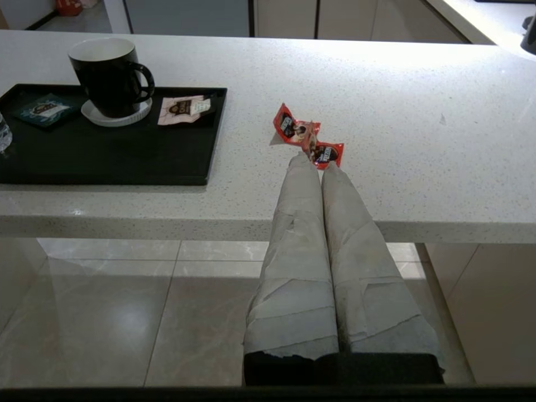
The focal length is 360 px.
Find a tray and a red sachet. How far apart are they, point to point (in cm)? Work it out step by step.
Tray: at (80, 152), depth ≈ 48.4 cm
Red sachet: at (293, 129), depth ≈ 53.5 cm
Gap across the image ≈ 29.1 cm
Depth gap = 53.5 − 48.4 = 5.1 cm
Distance = √(gap across the image² + depth gap²) = √(29.1² + 5.1²) = 29.5 cm
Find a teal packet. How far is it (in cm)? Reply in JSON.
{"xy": [50, 109], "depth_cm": 55.5}
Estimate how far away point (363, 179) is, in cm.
46.3
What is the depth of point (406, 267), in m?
1.52
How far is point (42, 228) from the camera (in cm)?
42.7
